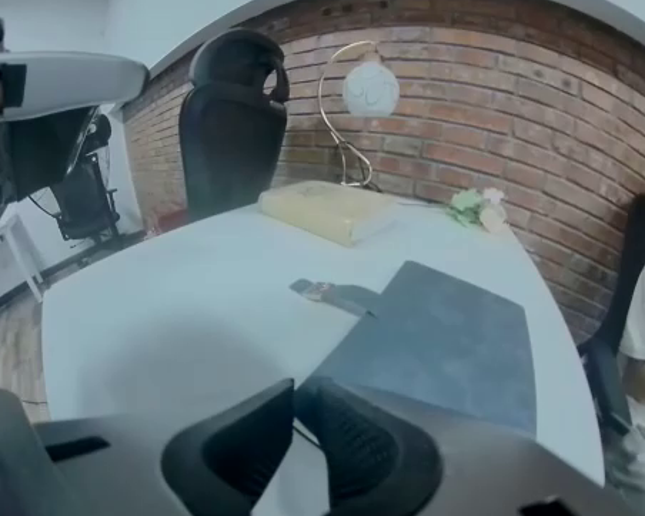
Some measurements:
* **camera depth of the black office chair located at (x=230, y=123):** 38.5cm
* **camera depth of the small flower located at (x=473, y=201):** 45.7cm
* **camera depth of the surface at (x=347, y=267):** 26.4cm
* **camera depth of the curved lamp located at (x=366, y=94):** 40.8cm
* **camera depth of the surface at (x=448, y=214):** 51.6cm
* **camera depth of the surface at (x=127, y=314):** 16.8cm
